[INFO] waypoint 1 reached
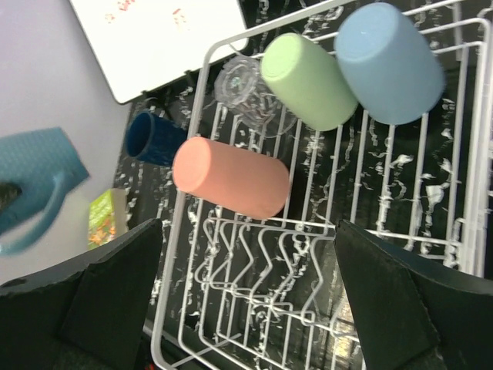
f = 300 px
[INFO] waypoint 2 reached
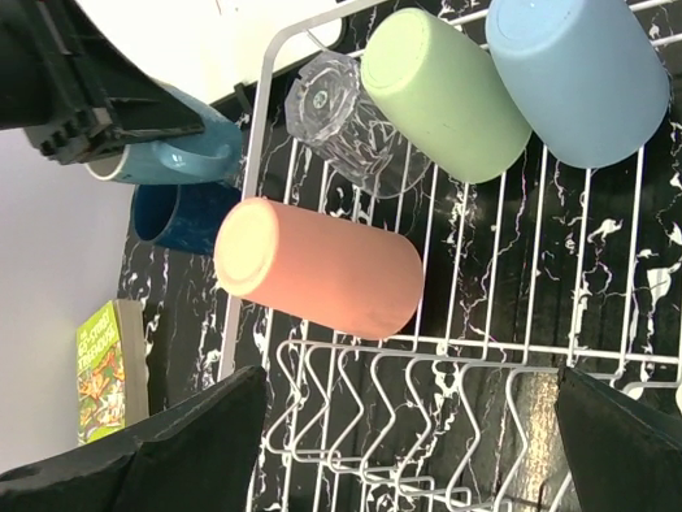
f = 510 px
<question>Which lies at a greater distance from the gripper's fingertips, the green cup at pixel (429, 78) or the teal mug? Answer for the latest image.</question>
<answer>the teal mug</answer>
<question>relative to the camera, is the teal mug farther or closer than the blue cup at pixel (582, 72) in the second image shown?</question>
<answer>farther</answer>
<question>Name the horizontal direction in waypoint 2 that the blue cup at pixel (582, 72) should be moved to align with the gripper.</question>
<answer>left</answer>
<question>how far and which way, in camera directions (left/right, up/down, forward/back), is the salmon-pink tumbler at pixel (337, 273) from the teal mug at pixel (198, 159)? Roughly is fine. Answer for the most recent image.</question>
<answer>right 11 centimetres / down 9 centimetres / back 6 centimetres</answer>
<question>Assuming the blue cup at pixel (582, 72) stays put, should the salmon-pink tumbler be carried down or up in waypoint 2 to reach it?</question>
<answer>up</answer>
